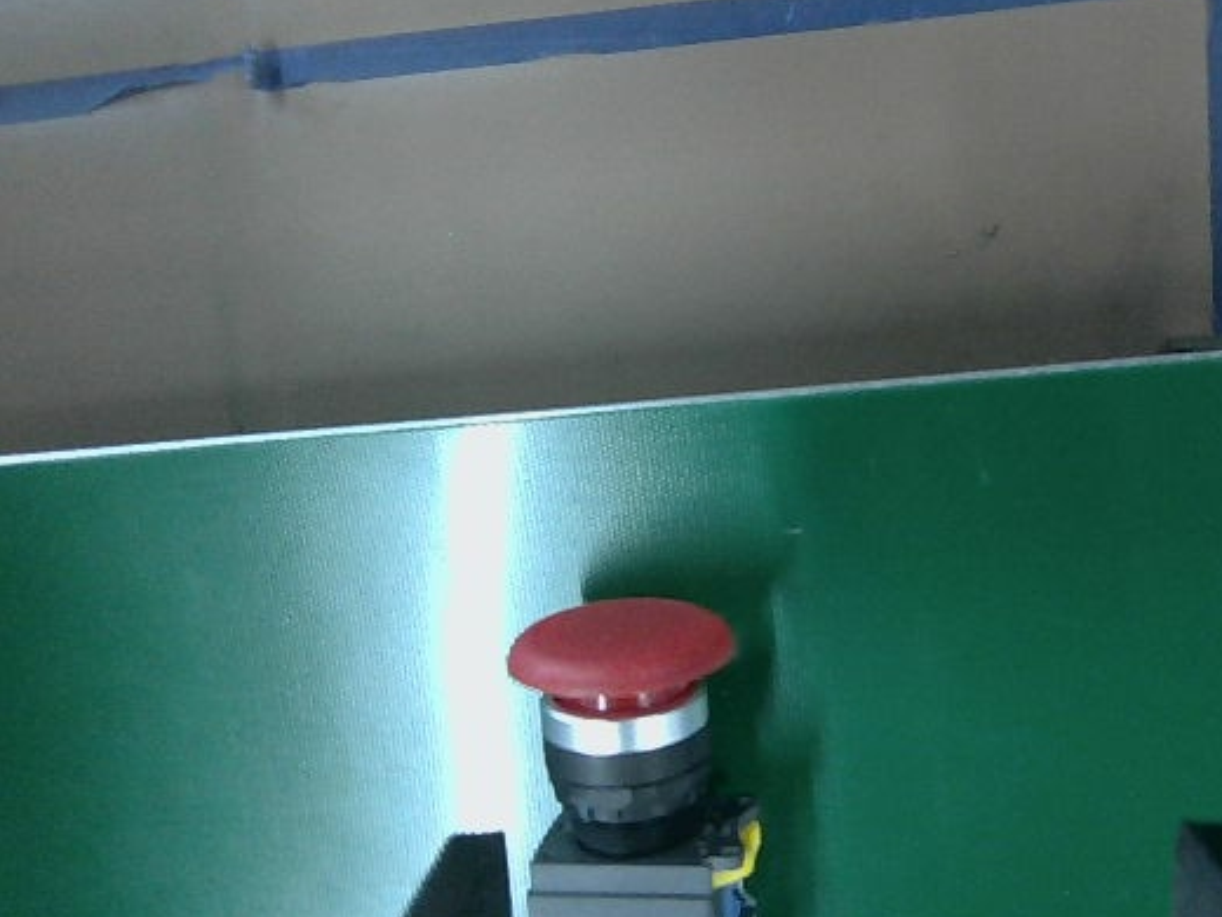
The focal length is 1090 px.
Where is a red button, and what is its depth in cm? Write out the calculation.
Location: (642, 652)
Endpoints: (511, 654), (732, 654)
Span in the image = 732 − 511 = 221 px
Actual span ≈ 3.8 cm
Distance = focal length × actual span / span in the image = 1090 × 3.8 / 221 = 18.7 cm
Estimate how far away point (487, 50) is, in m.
0.275
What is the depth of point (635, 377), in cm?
27.7
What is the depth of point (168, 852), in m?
0.228
